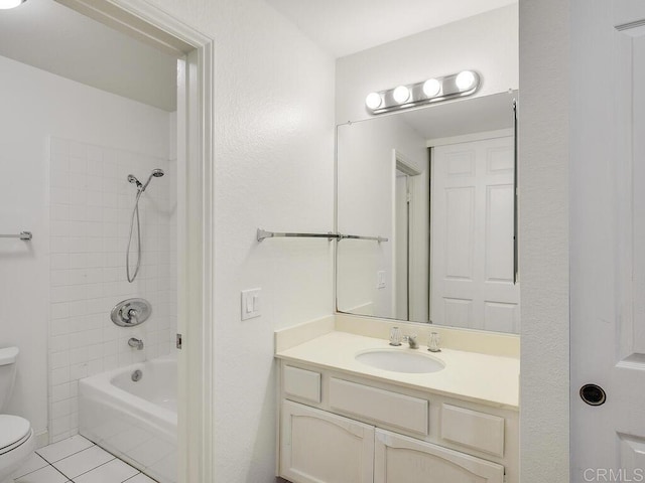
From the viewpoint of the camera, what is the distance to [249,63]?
1556 mm

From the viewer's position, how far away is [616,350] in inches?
37.0

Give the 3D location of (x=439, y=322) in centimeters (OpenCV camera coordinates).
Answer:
(60, 41, 184)

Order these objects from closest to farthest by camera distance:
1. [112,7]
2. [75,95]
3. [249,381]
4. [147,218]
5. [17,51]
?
1. [112,7]
2. [249,381]
3. [17,51]
4. [75,95]
5. [147,218]

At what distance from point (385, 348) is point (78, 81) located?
8.33 ft

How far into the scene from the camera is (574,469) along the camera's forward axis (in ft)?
3.23

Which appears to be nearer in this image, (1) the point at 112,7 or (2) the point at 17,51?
(1) the point at 112,7

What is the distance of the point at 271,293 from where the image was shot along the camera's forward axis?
5.52 ft

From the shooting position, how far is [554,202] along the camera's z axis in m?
0.98

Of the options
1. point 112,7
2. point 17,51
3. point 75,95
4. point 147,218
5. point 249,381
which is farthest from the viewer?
point 147,218

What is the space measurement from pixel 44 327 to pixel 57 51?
5.30 ft

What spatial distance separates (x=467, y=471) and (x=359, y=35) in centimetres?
202

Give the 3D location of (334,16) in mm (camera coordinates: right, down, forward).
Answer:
(56, -1089, 1759)

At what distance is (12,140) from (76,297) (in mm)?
1010

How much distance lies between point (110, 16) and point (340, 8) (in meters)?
1.02

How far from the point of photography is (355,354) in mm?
1717

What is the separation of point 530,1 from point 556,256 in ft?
2.32

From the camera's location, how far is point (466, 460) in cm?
125

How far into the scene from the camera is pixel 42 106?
224 centimetres

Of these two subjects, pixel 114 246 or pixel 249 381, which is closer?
pixel 249 381

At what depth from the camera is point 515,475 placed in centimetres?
117

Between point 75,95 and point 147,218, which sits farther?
point 147,218

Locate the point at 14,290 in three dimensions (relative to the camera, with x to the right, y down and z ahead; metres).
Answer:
(-1.80, 0.29, 2.12)
